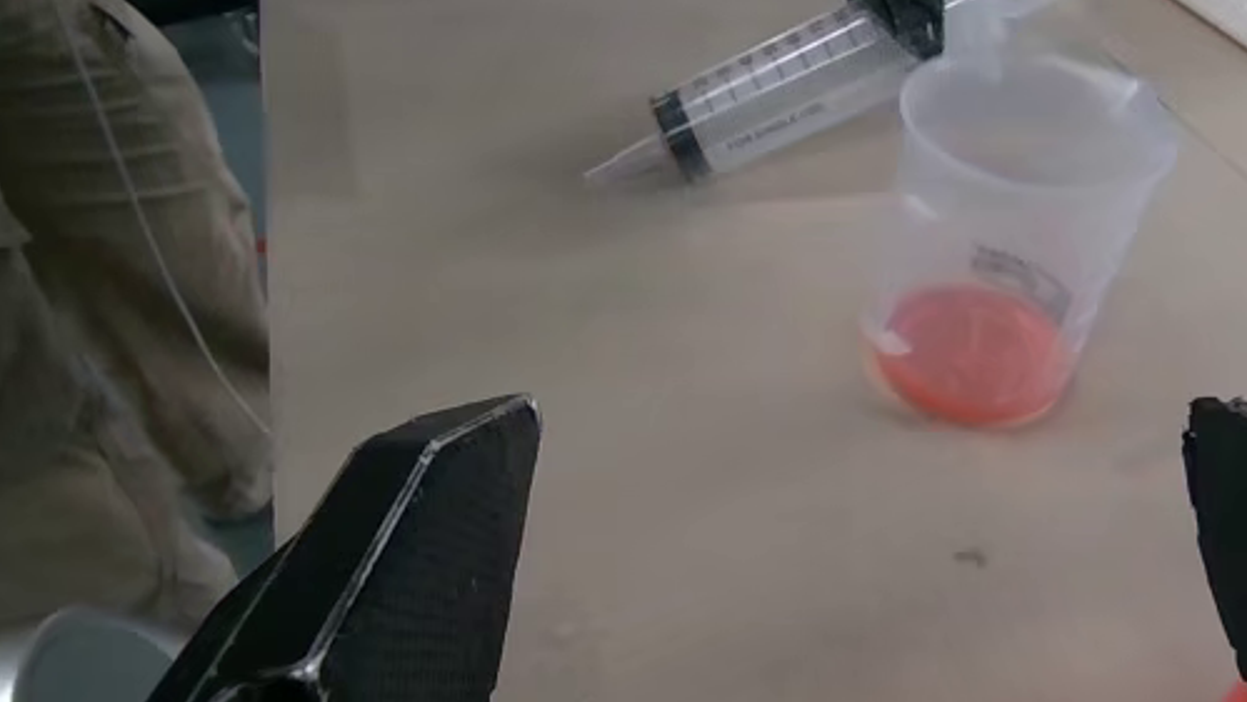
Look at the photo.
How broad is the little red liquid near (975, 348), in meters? About 0.057 m, judging by the image.
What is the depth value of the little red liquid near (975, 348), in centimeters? Roughly 28.9 cm.
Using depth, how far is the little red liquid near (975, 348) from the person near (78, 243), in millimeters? Roughly 817 mm in a straight line.
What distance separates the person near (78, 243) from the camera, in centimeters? The person near (78, 243) sits about 80.3 cm away.
